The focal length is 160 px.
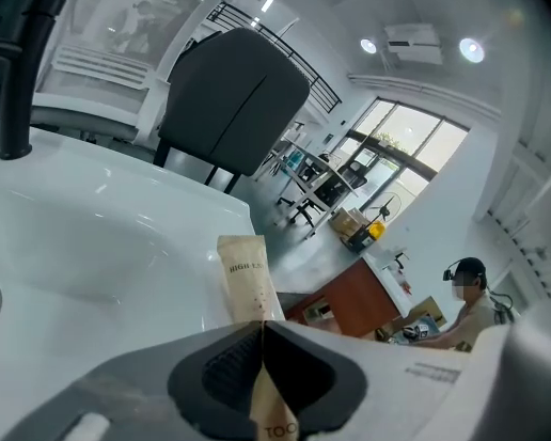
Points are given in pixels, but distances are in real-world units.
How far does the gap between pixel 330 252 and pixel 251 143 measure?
6.124 feet

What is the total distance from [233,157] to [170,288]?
53.0 cm

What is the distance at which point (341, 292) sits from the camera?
880 millimetres

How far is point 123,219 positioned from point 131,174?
84mm

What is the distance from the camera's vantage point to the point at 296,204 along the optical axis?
1.482 meters

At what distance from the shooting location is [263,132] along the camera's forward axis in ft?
1.657

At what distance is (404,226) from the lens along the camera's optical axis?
2892 mm

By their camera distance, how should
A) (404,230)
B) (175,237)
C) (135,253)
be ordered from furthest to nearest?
(404,230) → (175,237) → (135,253)

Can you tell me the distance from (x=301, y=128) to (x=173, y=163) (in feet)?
18.897

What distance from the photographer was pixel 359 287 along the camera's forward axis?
32.15 inches

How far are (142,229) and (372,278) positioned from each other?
0.978 metres

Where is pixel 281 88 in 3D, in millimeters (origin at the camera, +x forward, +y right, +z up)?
(407, 26, 388)

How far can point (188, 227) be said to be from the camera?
6.21 inches

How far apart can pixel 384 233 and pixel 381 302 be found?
9.902 ft

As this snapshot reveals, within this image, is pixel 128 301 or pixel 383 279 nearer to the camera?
pixel 128 301

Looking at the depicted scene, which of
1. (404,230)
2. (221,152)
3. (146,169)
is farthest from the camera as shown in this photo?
(404,230)

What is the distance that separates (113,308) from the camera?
62 millimetres

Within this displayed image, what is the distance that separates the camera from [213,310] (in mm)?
110

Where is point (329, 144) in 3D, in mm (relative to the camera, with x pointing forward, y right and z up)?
(4914, 1745, 2428)

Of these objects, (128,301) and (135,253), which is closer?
(128,301)

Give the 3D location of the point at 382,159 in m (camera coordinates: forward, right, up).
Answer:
(3.803, 2.816, 1.616)

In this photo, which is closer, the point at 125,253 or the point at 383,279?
the point at 125,253

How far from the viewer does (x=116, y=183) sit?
0.424 ft
